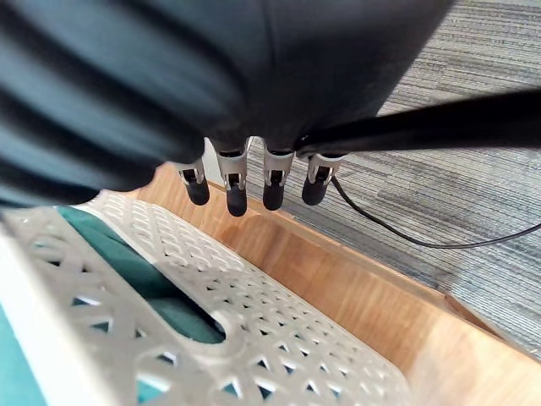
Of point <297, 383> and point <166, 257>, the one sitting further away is point <166, 257>.
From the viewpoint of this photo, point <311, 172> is 0.138 m away.
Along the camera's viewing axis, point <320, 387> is 0.096 m out.
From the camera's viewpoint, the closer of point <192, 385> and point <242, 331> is point <192, 385>.
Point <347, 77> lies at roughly 0.064 m from the camera.
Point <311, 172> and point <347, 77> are 0.075 m apart.
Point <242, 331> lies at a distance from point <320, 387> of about 0.036 m.
